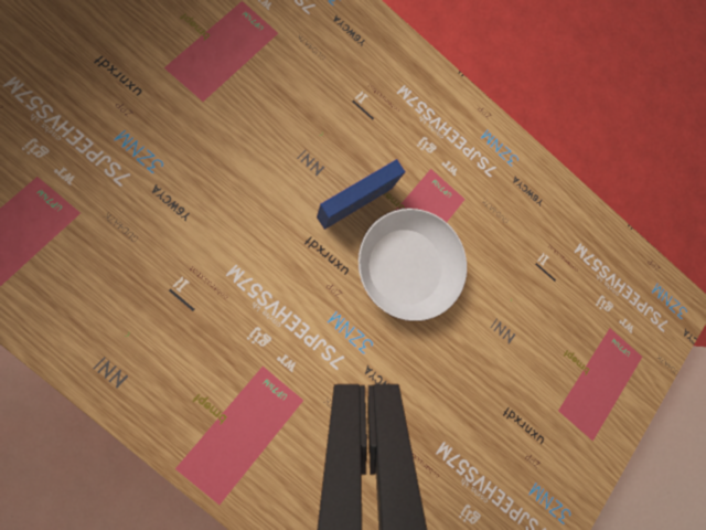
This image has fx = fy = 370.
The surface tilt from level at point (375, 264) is 1°.
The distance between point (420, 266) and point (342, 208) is 11 cm.
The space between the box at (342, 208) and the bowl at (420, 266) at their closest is 2 cm.
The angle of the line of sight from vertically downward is 12°.
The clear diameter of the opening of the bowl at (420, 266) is 11 cm.
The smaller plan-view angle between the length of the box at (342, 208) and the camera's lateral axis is 33°.
